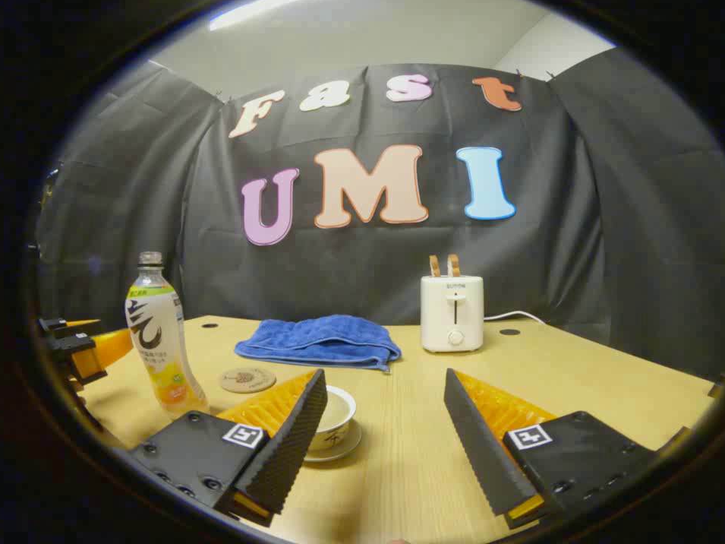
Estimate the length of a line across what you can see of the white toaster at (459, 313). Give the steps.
Actual size ≈ 12.9 cm
Edge pixels: (420, 313), (483, 313)
Size in the image = 483 − 420 = 63 px
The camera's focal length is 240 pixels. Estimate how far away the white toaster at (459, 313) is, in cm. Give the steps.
Depth = focal length × actual size / size in the image = 240 × 12.9 / 63 = 49.1 cm
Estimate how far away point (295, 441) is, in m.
0.078
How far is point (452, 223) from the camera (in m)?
0.780
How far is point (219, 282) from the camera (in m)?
0.853
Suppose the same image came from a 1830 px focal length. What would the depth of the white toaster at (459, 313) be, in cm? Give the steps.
Depth = focal length × actual size / size in the image = 1830 × 12.9 / 63 = 374.7 cm
